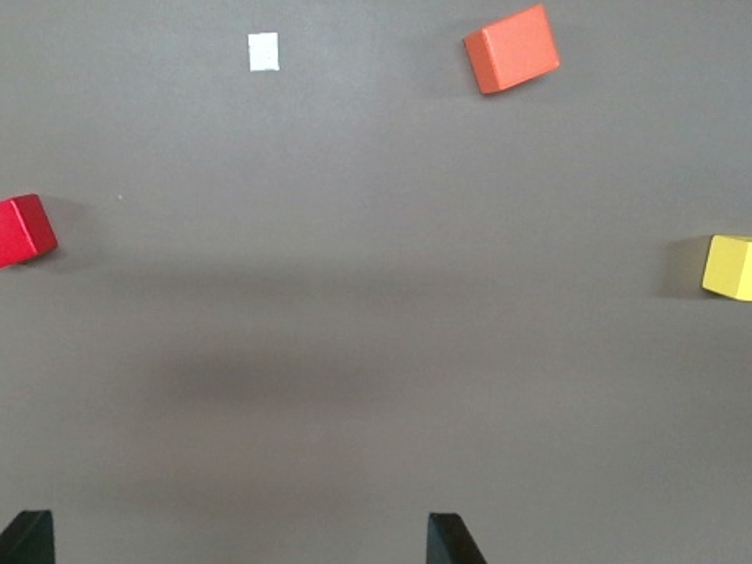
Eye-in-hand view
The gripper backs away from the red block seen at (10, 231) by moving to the right.
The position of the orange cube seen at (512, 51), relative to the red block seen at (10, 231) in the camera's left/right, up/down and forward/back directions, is 39.3 cm to the right, 13.4 cm up and 3.1 cm back.
